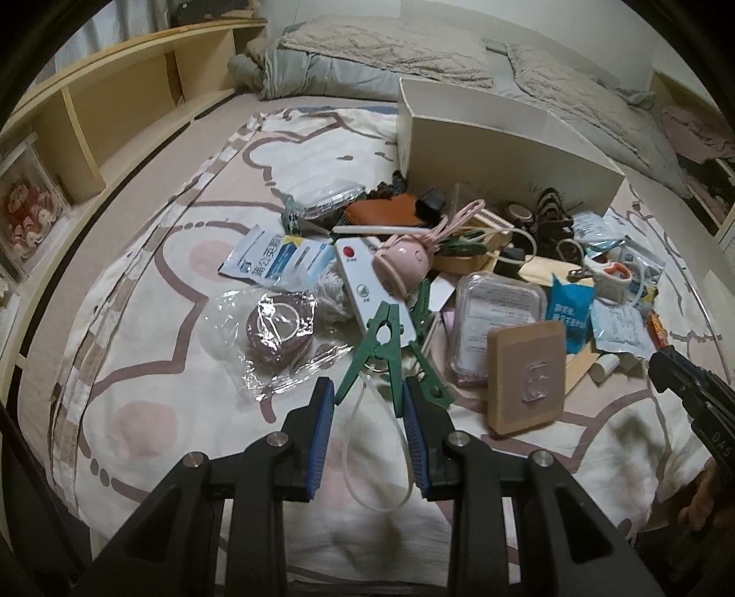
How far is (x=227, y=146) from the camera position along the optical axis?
36.5 cm

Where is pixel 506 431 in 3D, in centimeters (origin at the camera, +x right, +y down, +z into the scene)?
(9.8, 8.1, 16.5)

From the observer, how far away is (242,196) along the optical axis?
0.986 feet

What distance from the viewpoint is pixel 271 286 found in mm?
227

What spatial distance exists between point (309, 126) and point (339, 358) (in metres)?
0.456

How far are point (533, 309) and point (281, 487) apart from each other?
7.93 inches

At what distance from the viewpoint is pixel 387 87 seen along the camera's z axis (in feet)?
2.030

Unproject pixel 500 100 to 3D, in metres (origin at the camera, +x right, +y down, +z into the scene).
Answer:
(0.256, -0.402, 0.369)

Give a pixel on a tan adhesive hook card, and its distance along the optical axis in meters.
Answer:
(526, 377), 0.164 meters

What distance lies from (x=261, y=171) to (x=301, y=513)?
15.54 inches

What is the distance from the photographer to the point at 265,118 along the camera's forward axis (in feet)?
1.434

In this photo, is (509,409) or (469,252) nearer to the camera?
(509,409)

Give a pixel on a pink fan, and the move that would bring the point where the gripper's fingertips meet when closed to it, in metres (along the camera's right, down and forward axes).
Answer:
(404, 260), offset (0.029, -0.073, 0.064)

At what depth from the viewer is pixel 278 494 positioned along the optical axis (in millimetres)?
61

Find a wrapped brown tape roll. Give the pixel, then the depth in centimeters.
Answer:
(276, 329), 18.1 centimeters

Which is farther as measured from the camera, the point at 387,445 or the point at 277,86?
the point at 277,86

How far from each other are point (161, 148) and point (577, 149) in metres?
0.854

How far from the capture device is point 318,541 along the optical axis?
11.8 cm

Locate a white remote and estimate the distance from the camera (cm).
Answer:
[368, 285], 19.2 cm

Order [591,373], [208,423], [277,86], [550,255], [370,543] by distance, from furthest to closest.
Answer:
[277,86] > [550,255] > [591,373] > [208,423] > [370,543]

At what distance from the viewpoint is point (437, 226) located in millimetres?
247

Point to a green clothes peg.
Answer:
(379,340)
